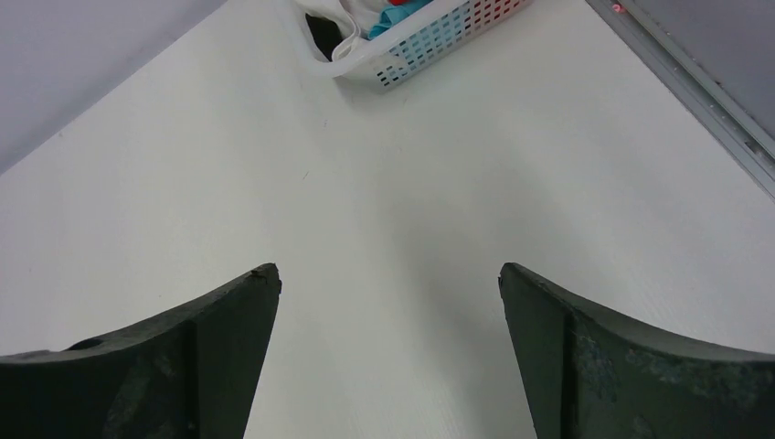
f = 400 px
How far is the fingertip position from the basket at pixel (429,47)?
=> The gap is 0.285 meters.
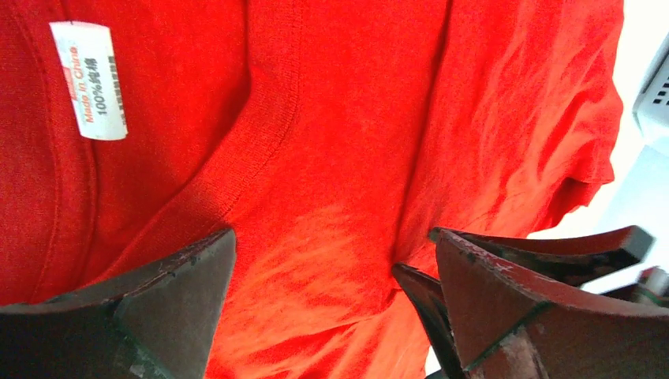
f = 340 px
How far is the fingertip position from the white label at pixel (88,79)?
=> The gap is 0.101 meters.
